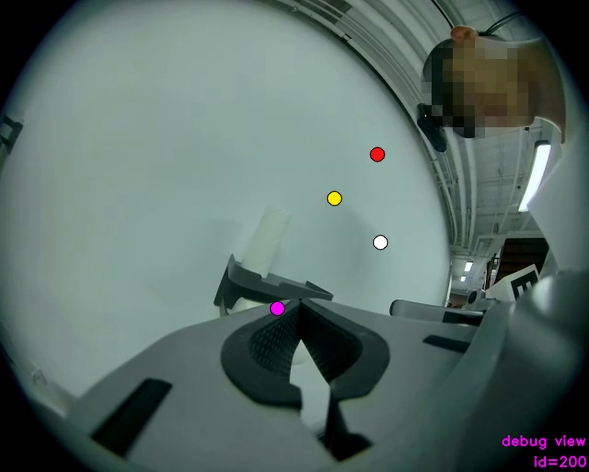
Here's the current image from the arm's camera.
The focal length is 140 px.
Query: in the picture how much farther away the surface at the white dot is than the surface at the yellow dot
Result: About 114 millimeters.
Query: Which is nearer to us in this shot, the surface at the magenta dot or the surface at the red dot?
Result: That would be the surface at the magenta dot.
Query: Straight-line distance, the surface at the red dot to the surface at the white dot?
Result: approx 352 millimeters
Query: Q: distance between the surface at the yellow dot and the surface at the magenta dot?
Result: Estimated: 310 millimeters.
